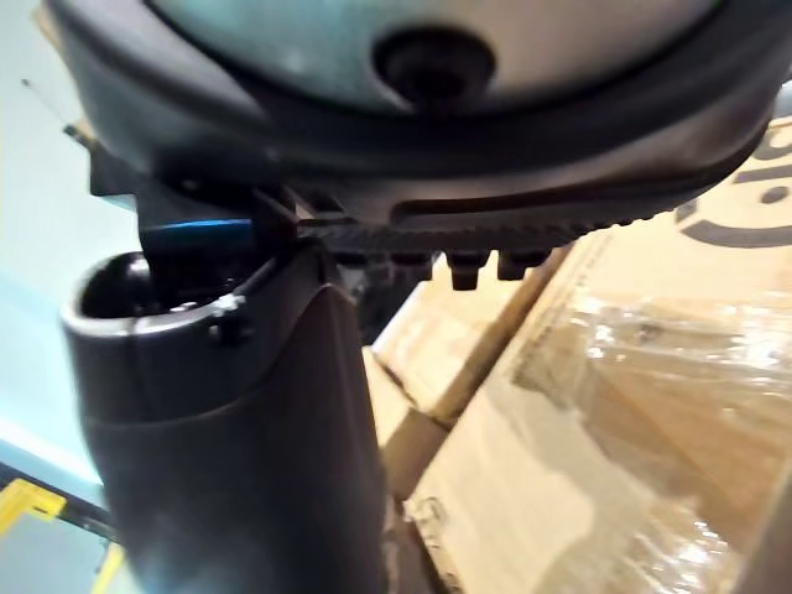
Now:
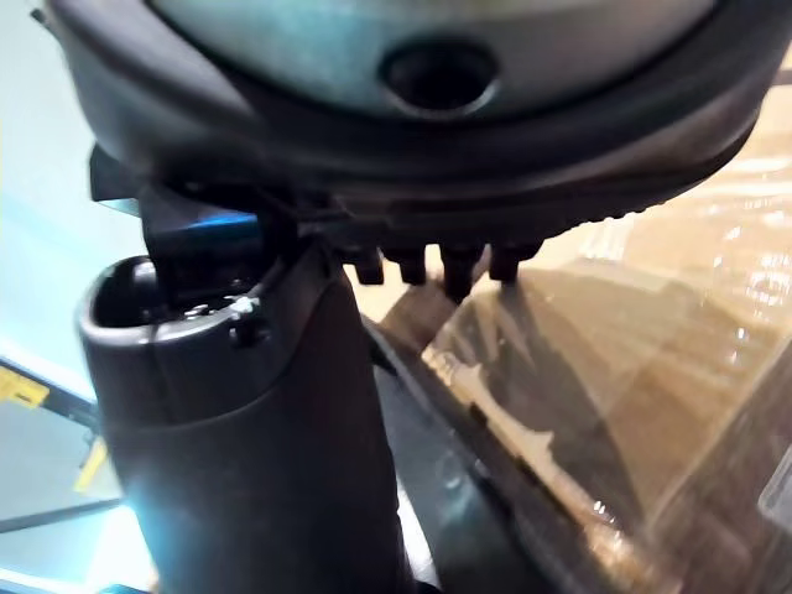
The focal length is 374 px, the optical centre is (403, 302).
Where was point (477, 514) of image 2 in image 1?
out of view
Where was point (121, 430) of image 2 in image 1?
on the gripper
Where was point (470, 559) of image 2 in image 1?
out of view
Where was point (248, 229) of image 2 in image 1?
on the gripper
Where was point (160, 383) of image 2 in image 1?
on the gripper
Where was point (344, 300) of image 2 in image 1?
on the gripper
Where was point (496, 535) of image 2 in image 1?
out of view
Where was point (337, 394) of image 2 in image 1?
on the gripper
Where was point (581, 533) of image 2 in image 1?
out of view
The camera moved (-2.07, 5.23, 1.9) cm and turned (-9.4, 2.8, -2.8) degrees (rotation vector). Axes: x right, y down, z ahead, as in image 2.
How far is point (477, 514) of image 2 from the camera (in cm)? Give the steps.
Match in image 1: out of view, so can't triangulate
Depth by eye ≈ 10.6 cm
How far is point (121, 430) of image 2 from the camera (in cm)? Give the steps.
Match in image 1: it moves with the camera, so can't triangulate
Depth by eye ≈ 4.8 cm
